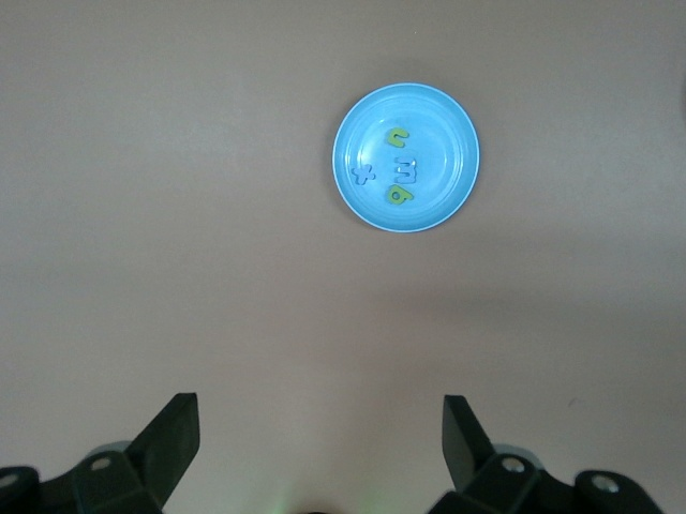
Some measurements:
Query: depth from camera for the spot at pixel (460, 499)
Answer in a sentence.
Result: It's roughly 3.4 inches from the lens.
Query: Looking at this photo, what's the depth of the spot at pixel (657, 151)? Answer in a sentence.
Result: The depth is 22.7 inches.
Query: Measure the spot at pixel (368, 193) to the spot at pixel (433, 311), straight line. Tell me briefly.
Result: About 8.0 inches.
Query: How long would a straight line from the spot at pixel (657, 151) to the spot at pixel (585, 357) be? Tell me briefly.
Result: Around 12.4 inches, point to point.
